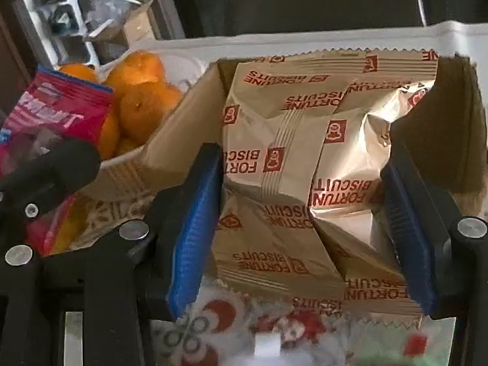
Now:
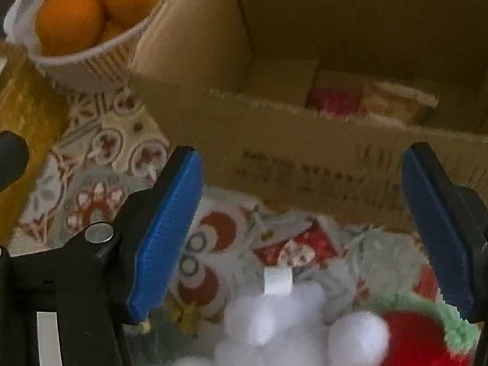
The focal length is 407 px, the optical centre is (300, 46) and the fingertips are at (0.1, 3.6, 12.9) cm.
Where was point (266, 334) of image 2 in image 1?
out of view
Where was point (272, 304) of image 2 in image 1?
[261, 363]
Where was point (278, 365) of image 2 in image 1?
out of view
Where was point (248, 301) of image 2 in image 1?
[239, 359]
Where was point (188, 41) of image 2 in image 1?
[192, 147]
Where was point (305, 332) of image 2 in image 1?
out of view
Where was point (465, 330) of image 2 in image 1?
out of view
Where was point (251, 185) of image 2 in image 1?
[249, 274]
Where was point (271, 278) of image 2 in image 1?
[261, 342]
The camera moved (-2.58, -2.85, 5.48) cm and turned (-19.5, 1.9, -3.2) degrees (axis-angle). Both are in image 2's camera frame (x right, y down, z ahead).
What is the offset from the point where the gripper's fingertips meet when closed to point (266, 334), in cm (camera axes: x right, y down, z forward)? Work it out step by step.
Match in image 1: out of view, so can't triangulate
Depth by eye ≈ 19.0 cm
Right of the camera ≈ -1.9 cm
Down from the camera ≈ 16.5 cm
From the fingertips = (right, down, depth) - fingertips = (-1.9, 16.5, 19.0) - (0.1, 3.6, 12.9) = (-2.0, 12.9, 6.1) cm
Would closing now pinch that exact spot? no
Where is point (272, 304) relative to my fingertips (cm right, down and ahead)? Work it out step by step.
Match in image 1: (261, 363)
Lens distortion: too large to triangulate
Depth by eye ≈ 20.4 cm
Right of the camera ≈ -1.7 cm
Down from the camera ≈ 15.2 cm
From the fingertips = (right, down, depth) - fingertips = (-1.7, 15.2, 20.4) - (0.1, 3.6, 12.9) = (-1.8, 11.6, 7.5) cm
Would closing now pinch that exact spot? no
